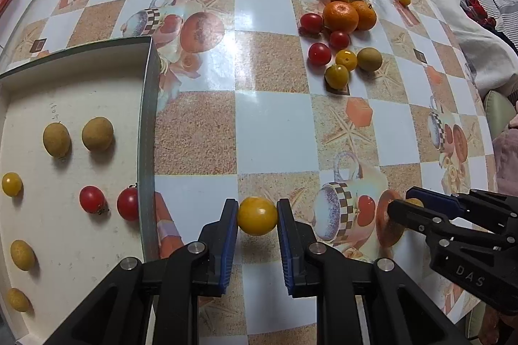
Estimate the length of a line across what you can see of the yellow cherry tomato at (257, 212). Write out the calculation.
Real span: about 2.1 cm
Edge pixels: (257, 196), (257, 236)
Span in pixels = 236 - 196 = 40 px
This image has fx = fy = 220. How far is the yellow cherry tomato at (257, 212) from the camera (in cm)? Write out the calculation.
Distance = focal length * real span / span in pixels = 220 * 2.1 / 40 = 11.6 cm
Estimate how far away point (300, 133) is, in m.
0.17
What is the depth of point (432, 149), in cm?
19.8
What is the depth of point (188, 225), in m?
0.14
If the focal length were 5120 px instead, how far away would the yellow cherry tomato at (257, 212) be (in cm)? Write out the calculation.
Distance = focal length * real span / span in pixels = 5120 * 2.1 / 40 = 268.8 cm
